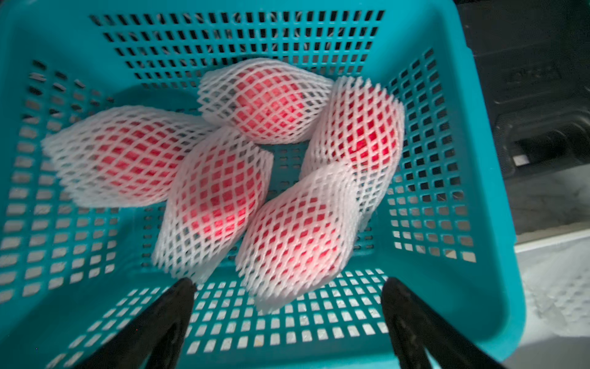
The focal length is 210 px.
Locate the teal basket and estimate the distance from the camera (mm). <489, 159>, 146 mm
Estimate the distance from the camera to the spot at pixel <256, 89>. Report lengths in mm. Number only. 177
